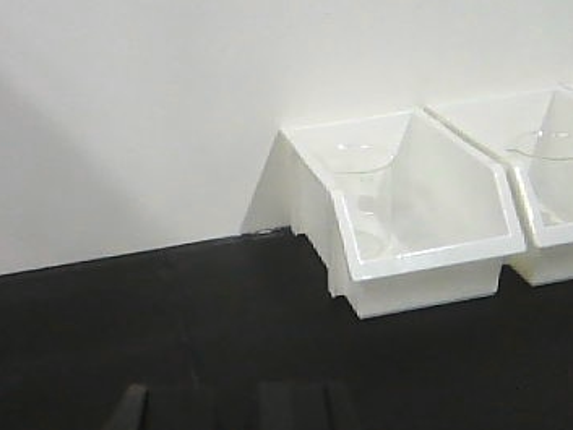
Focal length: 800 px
Question: Where along the depth axis is the surface at (28,320), counting from the camera? (Unit: meters) Leave out the unit.
Answer: 0.73

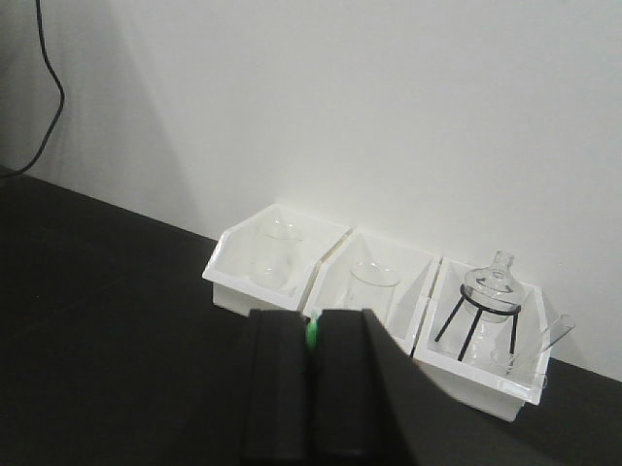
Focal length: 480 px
Question: Where along the depth axis is the green spoon at (312,333), counting from the camera? (Unit: meters) Leave out the unit.
Answer: 0.11

